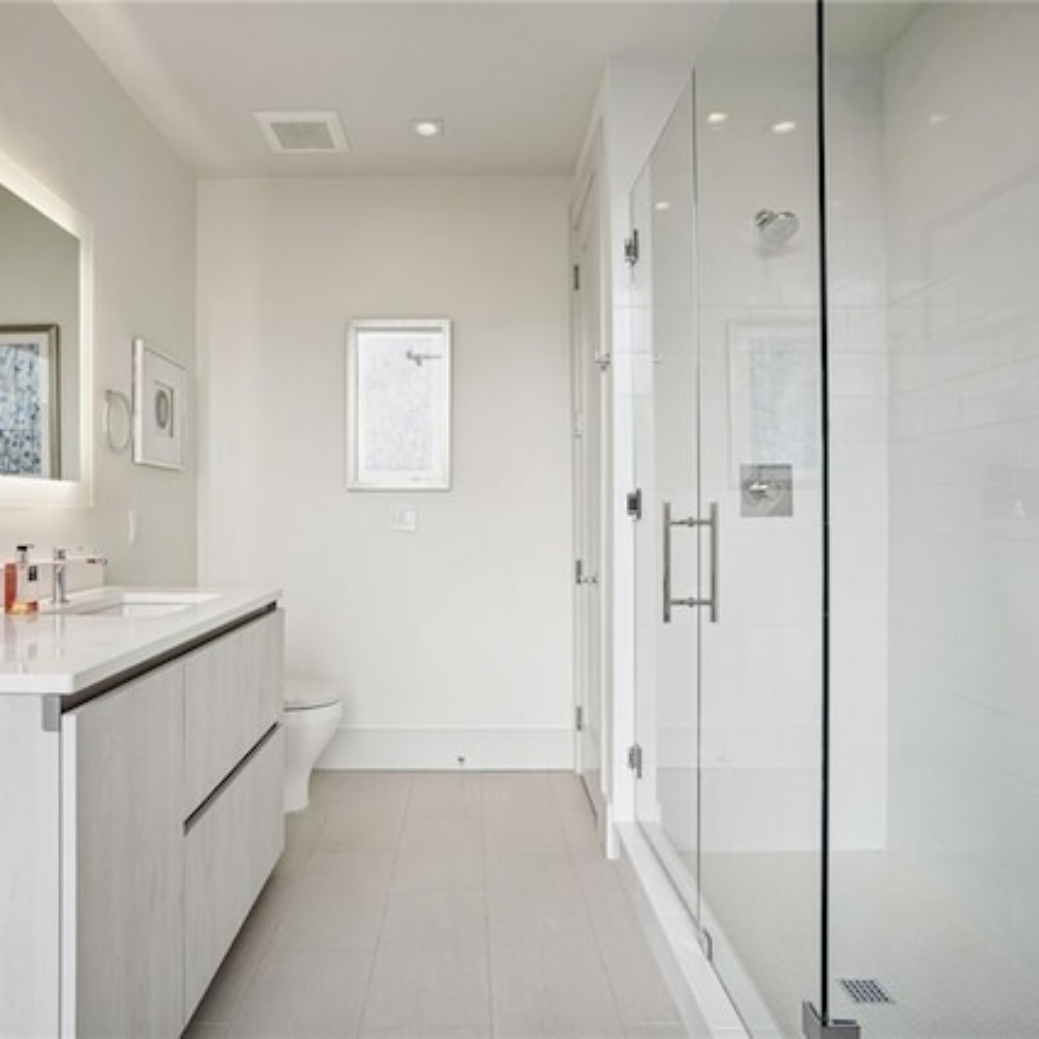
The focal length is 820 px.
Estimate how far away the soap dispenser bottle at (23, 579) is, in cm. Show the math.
Edges: (21, 544), (21, 613)
Actual size ≈ 15.8 cm
Apparent size = 613 − 544 = 69 px
Distance from the camera = focal length × actual size / apparent size = 820 × 15.8 / 69 = 187.8 cm
